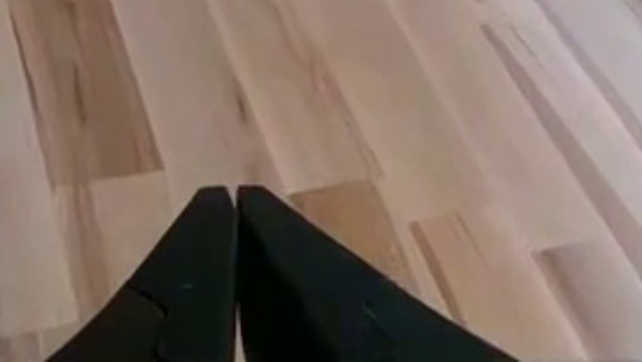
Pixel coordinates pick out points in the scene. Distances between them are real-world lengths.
For the log: distance between point (337, 253) and point (615, 80)?

roughly 0.348m

how far away is point (103, 171) from point (519, 339)

roughly 0.163m

Who is nearer to the camera, point (337, 253) or point (587, 358)?

point (337, 253)

At what distance from the camera does point (547, 31) appear?

roughly 0.402m

Tell me the distance from the viewpoint to point (615, 80).

roughly 0.399m

Check the photo: how much farther is point (103, 171) than point (101, 342)?

roughly 0.208m

Kindly provide the distance between point (547, 31) and point (587, 358).

roughly 0.168m

